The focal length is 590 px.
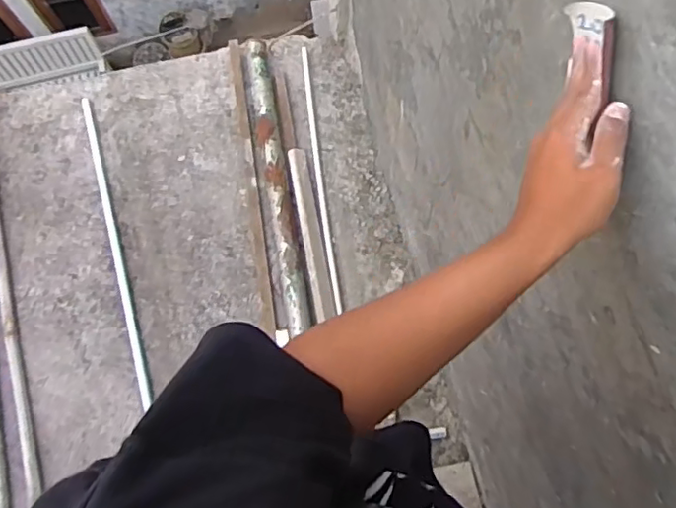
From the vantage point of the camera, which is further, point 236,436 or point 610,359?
point 610,359

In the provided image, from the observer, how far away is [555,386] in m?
0.777

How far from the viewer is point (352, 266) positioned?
64.50 inches

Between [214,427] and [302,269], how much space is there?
131.1 cm

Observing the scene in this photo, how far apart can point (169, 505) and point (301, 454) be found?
7.8cm

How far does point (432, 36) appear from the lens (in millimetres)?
887

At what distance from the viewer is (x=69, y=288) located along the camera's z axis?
164.2 cm

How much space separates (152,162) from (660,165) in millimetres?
1560

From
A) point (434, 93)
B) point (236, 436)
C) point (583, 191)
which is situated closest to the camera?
point (236, 436)

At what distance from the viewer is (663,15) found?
0.375 m

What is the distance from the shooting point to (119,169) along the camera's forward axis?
5.732 ft

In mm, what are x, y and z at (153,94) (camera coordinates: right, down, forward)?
(-584, -510, 1811)

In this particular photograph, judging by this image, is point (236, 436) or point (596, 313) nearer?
point (236, 436)

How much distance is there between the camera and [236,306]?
5.381 ft

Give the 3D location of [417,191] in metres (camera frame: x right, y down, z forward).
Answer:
(0.182, -0.149, 1.349)

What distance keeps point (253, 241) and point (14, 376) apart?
705 millimetres

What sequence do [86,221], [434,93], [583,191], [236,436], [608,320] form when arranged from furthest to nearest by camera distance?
1. [86,221]
2. [434,93]
3. [608,320]
4. [583,191]
5. [236,436]

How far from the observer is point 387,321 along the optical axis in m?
0.430

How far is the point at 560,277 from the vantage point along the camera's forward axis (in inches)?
26.11

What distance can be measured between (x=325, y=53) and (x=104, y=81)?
2.314 ft

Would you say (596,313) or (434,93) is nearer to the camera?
(596,313)

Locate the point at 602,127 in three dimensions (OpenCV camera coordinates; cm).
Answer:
(19.7, -9.6, 42.9)

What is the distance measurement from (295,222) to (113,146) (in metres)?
0.618
